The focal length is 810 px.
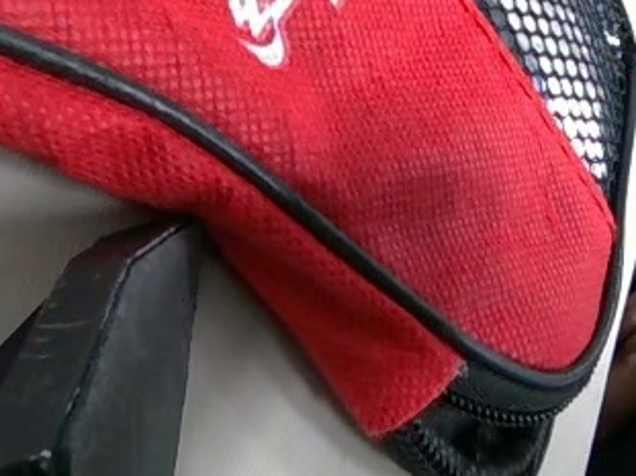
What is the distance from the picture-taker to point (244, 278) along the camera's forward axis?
111 mm

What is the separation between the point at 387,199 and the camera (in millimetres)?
113

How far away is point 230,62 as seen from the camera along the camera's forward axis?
97 mm

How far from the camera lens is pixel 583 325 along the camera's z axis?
13.6 centimetres

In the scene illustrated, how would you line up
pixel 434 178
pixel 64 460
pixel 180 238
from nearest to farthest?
1. pixel 64 460
2. pixel 180 238
3. pixel 434 178

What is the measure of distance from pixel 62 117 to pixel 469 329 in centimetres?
6.3

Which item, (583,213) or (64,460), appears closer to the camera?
(64,460)

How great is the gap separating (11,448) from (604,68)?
0.475 ft

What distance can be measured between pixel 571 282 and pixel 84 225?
8.1cm

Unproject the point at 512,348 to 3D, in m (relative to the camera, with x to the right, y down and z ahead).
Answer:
(0.029, 0.016, 0.122)

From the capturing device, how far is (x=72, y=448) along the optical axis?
0.064 metres

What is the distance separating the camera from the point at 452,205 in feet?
0.397

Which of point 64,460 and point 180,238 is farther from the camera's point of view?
point 180,238

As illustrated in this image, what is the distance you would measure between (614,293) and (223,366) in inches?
2.97

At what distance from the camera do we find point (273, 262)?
0.102 metres

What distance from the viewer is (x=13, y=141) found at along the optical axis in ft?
0.279

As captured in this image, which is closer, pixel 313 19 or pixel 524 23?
pixel 313 19

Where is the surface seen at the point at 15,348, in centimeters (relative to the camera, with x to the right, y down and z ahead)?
(-2.6, 1.0, 7.3)

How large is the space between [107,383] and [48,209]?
31 millimetres

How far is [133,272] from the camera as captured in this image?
0.261 ft

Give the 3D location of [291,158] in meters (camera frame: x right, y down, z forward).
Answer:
(-0.003, -0.010, 0.100)

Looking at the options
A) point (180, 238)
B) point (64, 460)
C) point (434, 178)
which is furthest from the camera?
point (434, 178)
